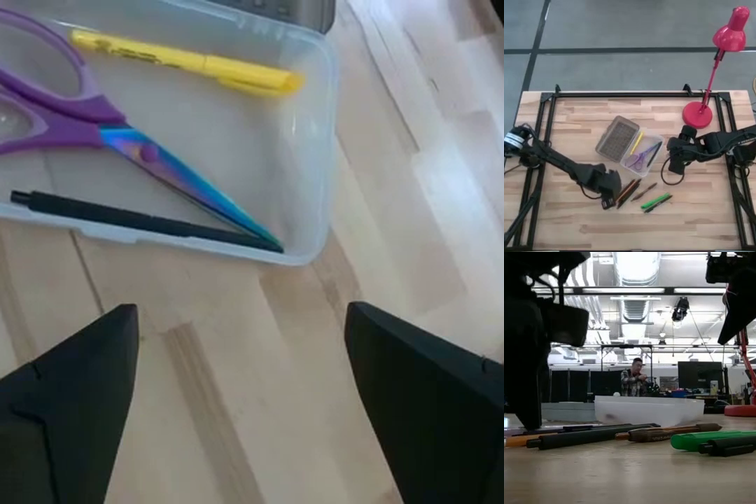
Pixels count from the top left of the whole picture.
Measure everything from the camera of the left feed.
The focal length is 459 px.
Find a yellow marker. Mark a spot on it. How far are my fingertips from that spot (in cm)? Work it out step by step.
Where the fingertips would meet: at (256, 330), depth ≈ 10.9 cm
Yellow marker: at (184, 59), depth ≈ 25.6 cm
Ahead = object depth - fingertip depth = 25.6 - 10.9 = 14.7 cm
Right of the fingertips ≈ -2.6 cm
Down from the fingertips ≈ -12.7 cm
Straight-line distance = sqrt(ahead^2 + right^2 + down^2) = sqrt(14.7^2 + (-2.6)^2 + (-12.7)^2) = 19.6 cm
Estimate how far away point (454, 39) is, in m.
0.34
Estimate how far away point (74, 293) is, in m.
0.23
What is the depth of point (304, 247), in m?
0.25
